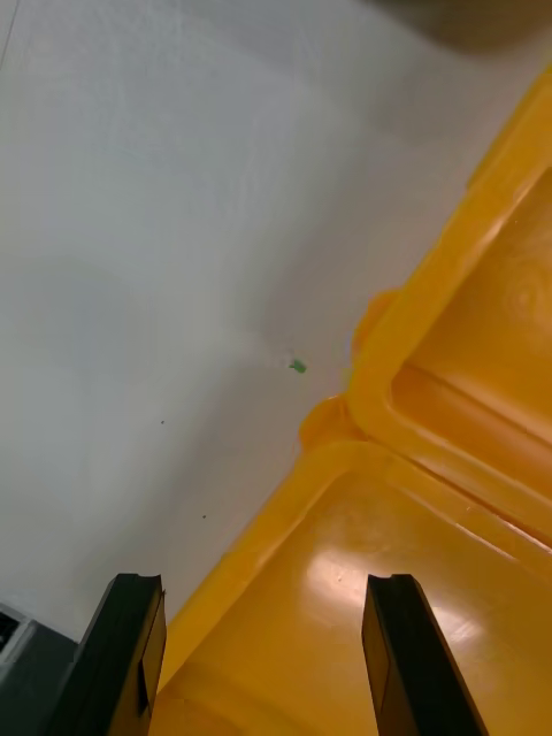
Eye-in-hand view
[INFO] camera-to-point at (469,231) distance: 15 cm
[INFO] the point at (22,53) camera distance: 20 cm
[INFO] the point at (391,177) distance from lens: 20 cm
